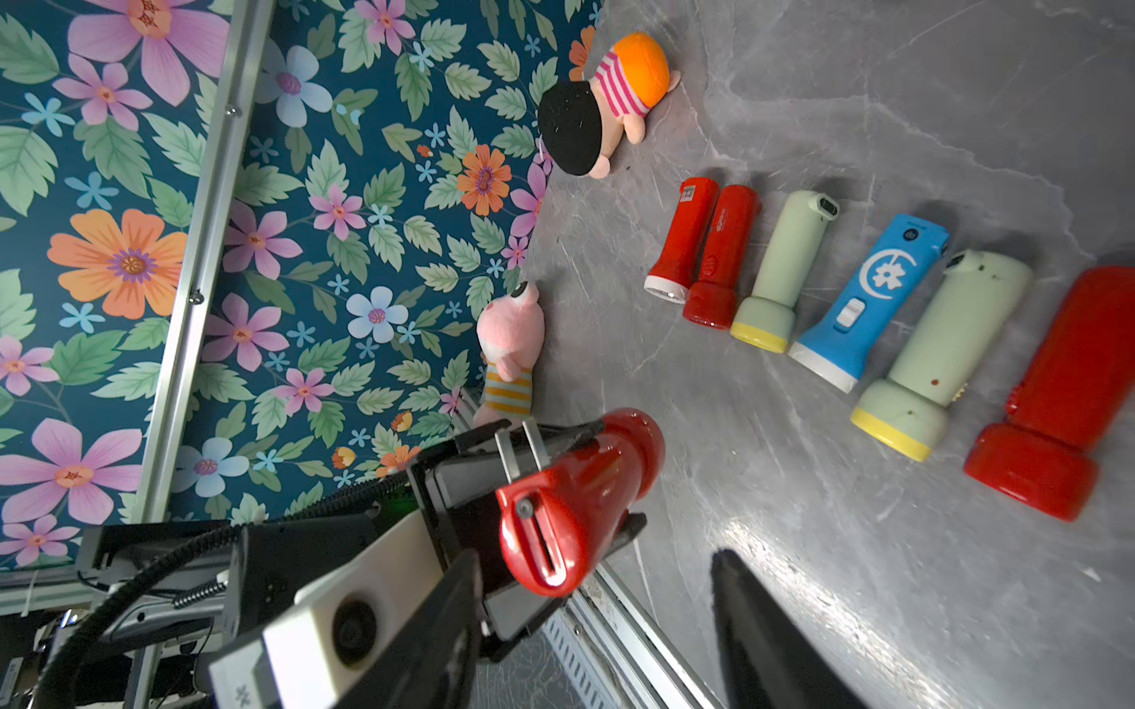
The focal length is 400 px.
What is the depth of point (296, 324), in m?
0.562
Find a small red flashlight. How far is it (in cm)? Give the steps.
Location: (668, 284)
Endpoints: (662, 297), (708, 178)
Apparent span = sqrt((708 - 662)**2 + (297 - 178)**2) = 128 px
Physical span ~ 11.7 cm
Depth = focal length * physical span / apparent span = 400 * 11.7 / 128 = 36.6 cm
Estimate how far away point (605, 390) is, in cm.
48.4
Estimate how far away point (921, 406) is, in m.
0.236
